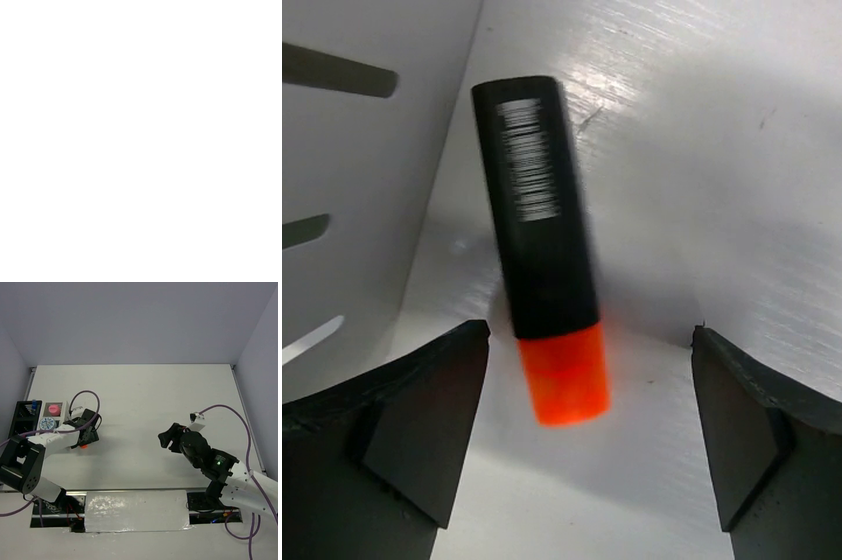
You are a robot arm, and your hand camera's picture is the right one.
Query: The orange cap seen at <568, 374> — how wide is it in reality?
[a] 2.6 centimeters
[b] 1.2 centimeters
Result: a
Query: Give the depth of the slotted white box seen at <313, 175> relative to the camera.
[a] 33.6 centimeters
[b] 4.5 centimeters
[c] 17.2 centimeters
[d] 8.8 centimeters
Result: d
Query: From the camera, how far is the orange cap seen at <568, 374>?
[a] 14.3 centimeters
[b] 25.0 centimeters
Result: a
Query: how far away is the slotted white box seen at <313, 175> from the orange cap seen at <568, 374>
[a] 8.6 centimeters
[b] 17.3 centimeters
Result: a
